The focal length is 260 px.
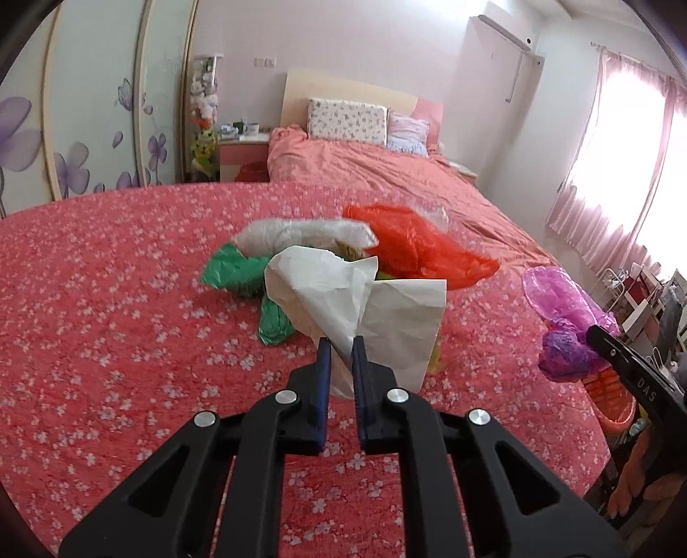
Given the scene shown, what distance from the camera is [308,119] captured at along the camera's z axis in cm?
178.8

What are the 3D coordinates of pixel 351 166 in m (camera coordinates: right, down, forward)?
(0.051, -0.669, 1.457)

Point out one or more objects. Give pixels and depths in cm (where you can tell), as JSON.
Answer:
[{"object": "orange-red bag", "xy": [412, 244], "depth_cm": 26.5}, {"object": "crumpled white paper", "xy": [344, 295], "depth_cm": 12.4}, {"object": "whitish bag", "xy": [296, 231], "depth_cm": 23.7}, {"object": "pink-purple bag", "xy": [563, 308], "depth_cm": 18.5}, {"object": "green bag", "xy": [241, 270], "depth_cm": 22.3}, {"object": "red flowered cloth", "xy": [107, 300]}]

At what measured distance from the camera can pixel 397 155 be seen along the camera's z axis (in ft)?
6.184

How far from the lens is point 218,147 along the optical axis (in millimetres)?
1672

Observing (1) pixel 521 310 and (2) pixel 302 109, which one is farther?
(2) pixel 302 109

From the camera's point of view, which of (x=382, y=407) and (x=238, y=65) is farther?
(x=238, y=65)

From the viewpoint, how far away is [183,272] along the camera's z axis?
0.798 ft

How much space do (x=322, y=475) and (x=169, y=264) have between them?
10.01 inches

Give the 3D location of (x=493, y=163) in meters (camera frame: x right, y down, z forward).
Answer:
(1.868, -1.439, 2.653)

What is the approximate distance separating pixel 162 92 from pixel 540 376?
7.314 feet

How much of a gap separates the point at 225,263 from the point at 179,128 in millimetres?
2300

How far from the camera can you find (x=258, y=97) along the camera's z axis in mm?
1756

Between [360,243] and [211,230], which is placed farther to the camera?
[211,230]

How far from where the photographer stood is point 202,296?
226 mm

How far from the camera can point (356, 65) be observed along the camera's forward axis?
1724mm

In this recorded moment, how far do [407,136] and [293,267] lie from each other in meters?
2.360

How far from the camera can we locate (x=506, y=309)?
0.993ft
